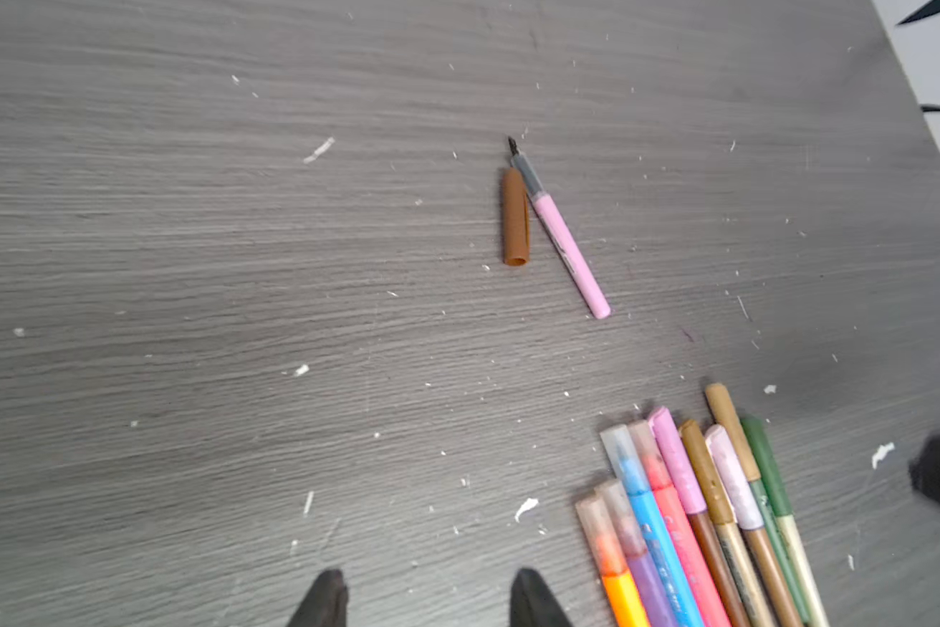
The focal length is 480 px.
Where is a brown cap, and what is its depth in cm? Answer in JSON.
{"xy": [514, 190], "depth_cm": 29.8}
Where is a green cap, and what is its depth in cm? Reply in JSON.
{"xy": [753, 426], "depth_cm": 31.2}
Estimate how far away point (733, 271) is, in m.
0.360
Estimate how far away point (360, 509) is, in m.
0.228
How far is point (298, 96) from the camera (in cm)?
27.5
